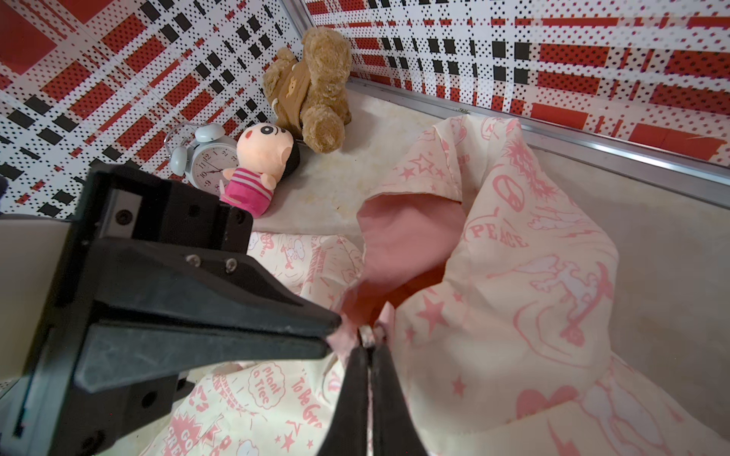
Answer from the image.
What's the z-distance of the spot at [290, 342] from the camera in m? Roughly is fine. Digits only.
0.09
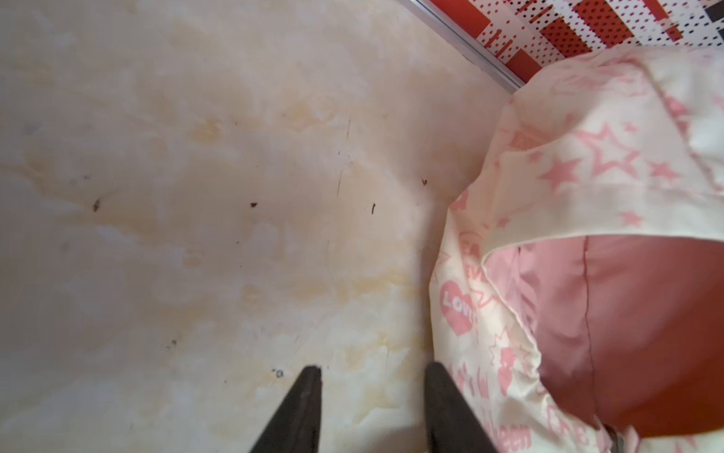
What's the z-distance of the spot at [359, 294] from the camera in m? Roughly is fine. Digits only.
0.18
